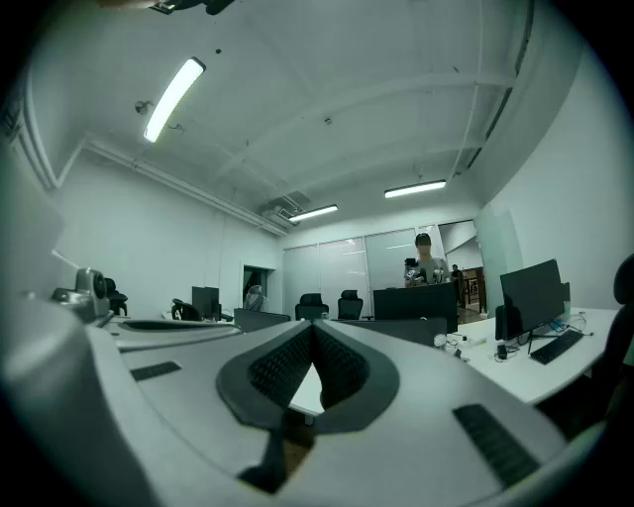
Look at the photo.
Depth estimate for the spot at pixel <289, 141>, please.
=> Roughly 218.9 centimeters from the viewpoint.
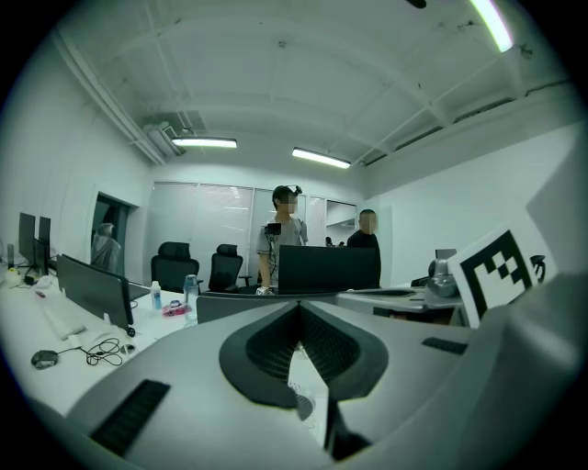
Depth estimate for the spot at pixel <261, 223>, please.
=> Roughly 269.7 centimeters from the viewpoint.
